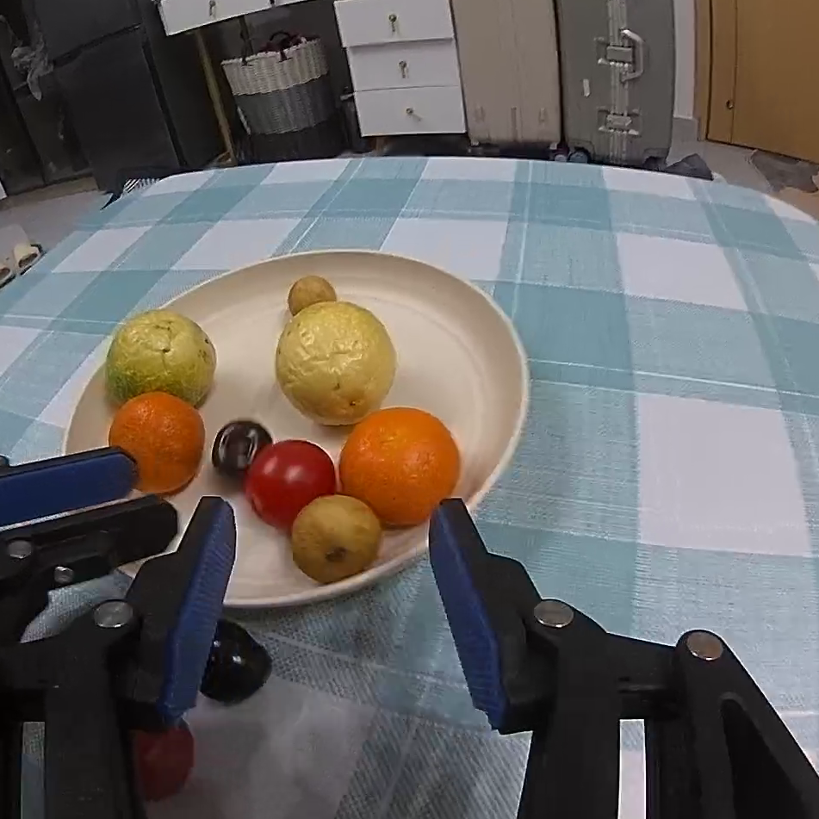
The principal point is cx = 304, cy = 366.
### Relative to the camera, where is the dark plum? Axes are x right, y down, z forward; units are centimetres.
(-3.5, 2.3, 19.4)

